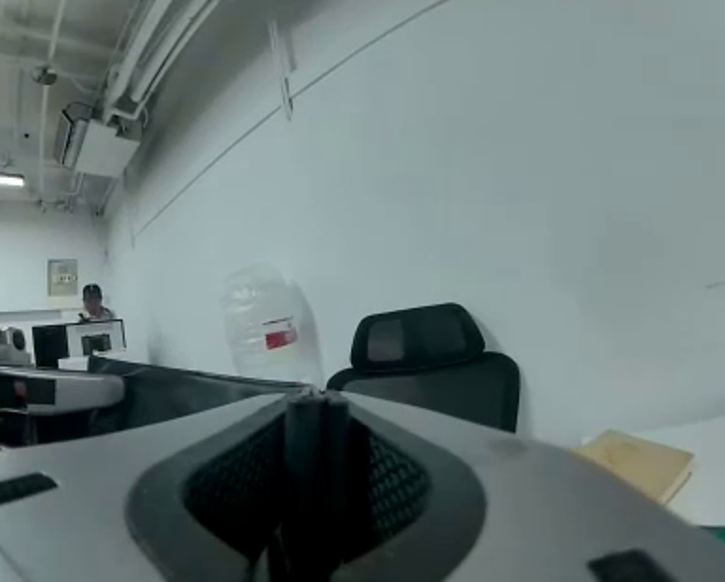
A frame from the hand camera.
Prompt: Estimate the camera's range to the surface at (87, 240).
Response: around 3.525 metres

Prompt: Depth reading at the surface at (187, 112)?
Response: around 1.790 metres

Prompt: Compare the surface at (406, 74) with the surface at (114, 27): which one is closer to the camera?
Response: the surface at (406, 74)

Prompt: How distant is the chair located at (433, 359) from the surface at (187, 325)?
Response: around 1.842 metres

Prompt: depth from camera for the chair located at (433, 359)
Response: around 0.827 metres

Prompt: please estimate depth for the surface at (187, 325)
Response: around 1.888 metres

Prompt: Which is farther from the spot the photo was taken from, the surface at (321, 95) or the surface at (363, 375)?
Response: the surface at (321, 95)

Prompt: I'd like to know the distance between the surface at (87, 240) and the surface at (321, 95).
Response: around 5.213 metres

